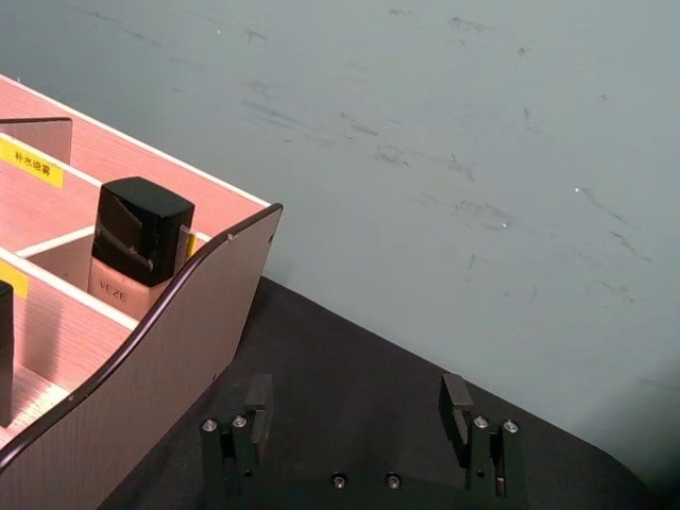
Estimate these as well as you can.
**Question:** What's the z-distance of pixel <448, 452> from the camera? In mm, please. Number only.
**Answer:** 328

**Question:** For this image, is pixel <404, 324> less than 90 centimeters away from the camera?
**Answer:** yes

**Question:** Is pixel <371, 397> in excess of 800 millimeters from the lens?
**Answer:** no

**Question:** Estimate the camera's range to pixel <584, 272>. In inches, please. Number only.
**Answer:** 14.4

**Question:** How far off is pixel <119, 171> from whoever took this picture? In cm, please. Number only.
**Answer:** 29.3

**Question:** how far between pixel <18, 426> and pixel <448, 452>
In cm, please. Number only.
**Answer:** 28.2

